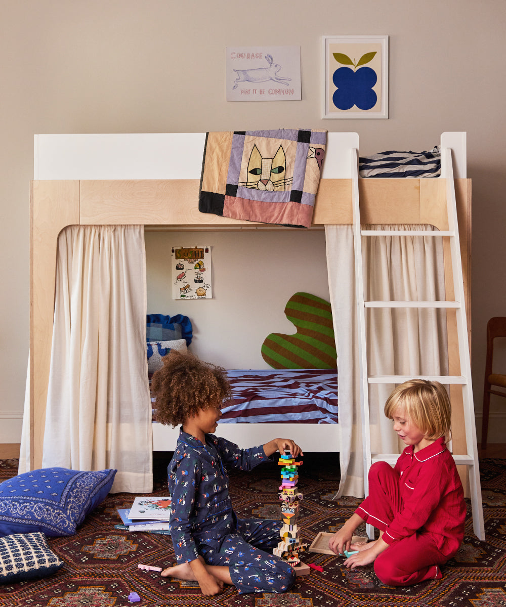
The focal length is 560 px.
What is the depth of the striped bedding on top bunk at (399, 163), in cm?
265.0
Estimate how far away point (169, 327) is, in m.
3.768
